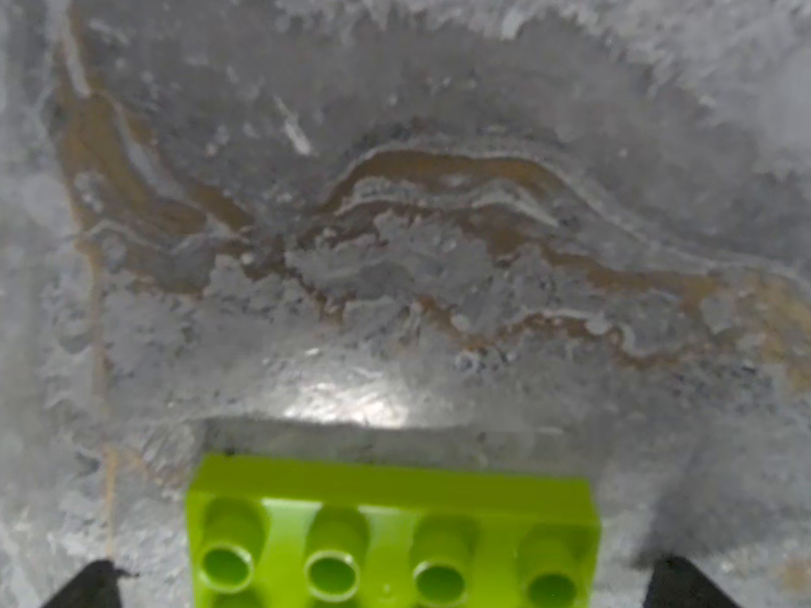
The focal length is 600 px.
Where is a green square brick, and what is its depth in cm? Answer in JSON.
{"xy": [427, 572], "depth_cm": 9.1}
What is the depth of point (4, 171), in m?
0.087
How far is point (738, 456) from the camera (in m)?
0.095
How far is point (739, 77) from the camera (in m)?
0.078
